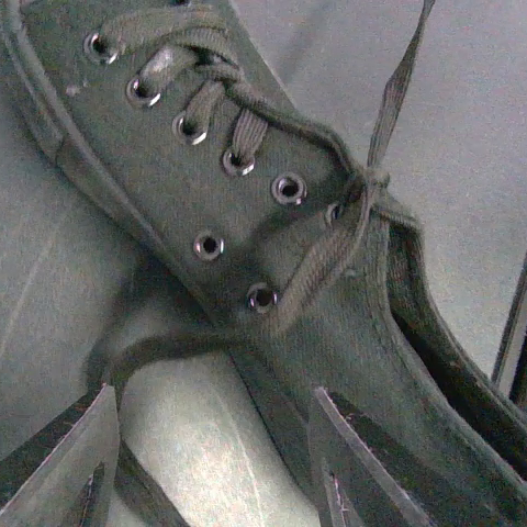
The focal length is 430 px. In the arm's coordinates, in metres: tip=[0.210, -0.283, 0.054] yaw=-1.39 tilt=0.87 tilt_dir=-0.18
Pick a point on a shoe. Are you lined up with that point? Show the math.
Shoe: pixel (289, 238)
Going straight down, the gripper lands at: (155, 417)
Offset right in the image: about 0.020 m
Offset up in the image: about 0.045 m
Image right, in the arm's axes = (cos(yaw), sin(yaw)) = (cos(-1.39), sin(-1.39)) = (0.180, -0.984)
Image up, in the arm's axes = (-sin(yaw), cos(yaw)) = (0.984, 0.180)
Move = offset right * image right + offset up * image up = 0.020 * (0.180, -0.984) + 0.045 * (0.984, 0.180) = (0.048, -0.012) m
New position = tip + move = (0.210, -0.283) + (0.048, -0.012) = (0.258, -0.295) m
Length of the move = sqrt(0.048^2 + (-0.012)^2) = 0.049 m
Lined up (within 0.02 m)? 0.049 >= 0.02, so no
